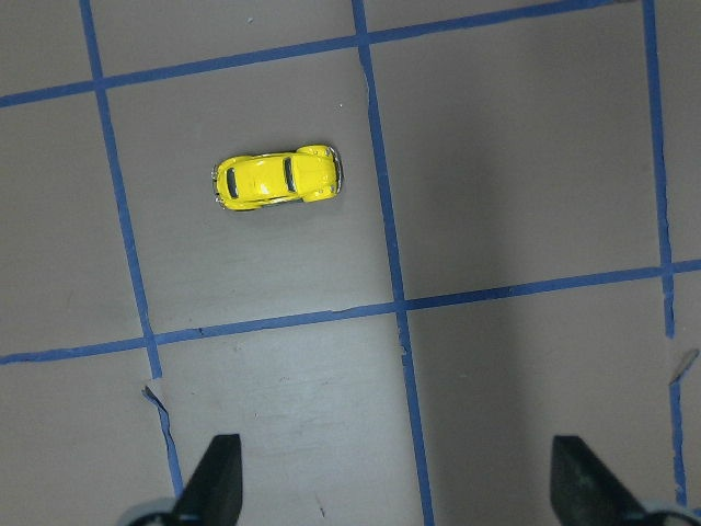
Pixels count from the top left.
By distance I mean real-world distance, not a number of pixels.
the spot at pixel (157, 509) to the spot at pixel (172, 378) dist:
14.0 cm
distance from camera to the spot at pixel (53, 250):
48.0 cm
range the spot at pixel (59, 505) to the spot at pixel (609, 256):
59.3 cm
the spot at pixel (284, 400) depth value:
49.0 cm
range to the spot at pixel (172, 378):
49.2 cm
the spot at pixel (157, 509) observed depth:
51.2 cm
